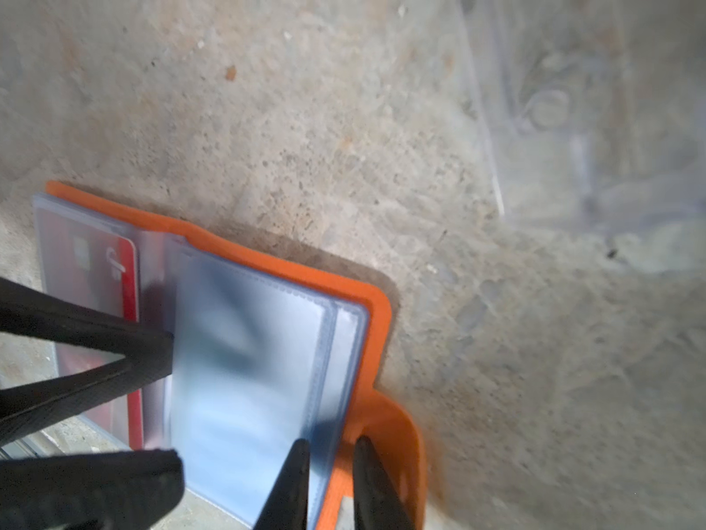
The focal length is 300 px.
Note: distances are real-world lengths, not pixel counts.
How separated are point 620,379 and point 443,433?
0.142 ft

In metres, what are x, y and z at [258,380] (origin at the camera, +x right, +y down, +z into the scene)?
(-0.031, 0.035, 0.093)

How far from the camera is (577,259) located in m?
0.07

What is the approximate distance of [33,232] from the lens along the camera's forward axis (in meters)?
0.12

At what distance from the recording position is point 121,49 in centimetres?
9.3

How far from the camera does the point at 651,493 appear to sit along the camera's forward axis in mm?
74

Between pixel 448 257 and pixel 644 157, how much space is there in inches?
1.53

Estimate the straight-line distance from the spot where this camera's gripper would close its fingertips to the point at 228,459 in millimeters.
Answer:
41

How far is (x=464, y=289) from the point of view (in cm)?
7.8

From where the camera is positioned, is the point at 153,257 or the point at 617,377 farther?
the point at 153,257

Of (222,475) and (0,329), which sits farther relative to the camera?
(222,475)

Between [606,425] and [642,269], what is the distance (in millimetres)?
36

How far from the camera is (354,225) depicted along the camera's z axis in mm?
82

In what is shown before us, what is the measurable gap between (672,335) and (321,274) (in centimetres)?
7.9

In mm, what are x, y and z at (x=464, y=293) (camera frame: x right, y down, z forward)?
(28, 7, 78)

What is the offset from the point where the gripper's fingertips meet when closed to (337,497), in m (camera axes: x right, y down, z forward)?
(0.004, 0.017, 0.006)

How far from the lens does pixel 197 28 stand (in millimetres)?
84

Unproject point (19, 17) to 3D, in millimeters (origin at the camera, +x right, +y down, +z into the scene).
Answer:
(-120, -84, 102)

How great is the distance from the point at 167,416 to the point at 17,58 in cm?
13.9

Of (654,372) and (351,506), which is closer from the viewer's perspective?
(654,372)

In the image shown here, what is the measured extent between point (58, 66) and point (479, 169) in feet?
0.47

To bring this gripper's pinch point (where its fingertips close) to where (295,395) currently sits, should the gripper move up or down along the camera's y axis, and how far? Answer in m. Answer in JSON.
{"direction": "up", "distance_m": 0.018}

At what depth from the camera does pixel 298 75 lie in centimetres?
7.9

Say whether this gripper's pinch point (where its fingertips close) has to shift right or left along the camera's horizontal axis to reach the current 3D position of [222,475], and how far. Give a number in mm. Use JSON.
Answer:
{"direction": "left", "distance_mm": 41}

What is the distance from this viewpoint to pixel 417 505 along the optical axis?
0.08m
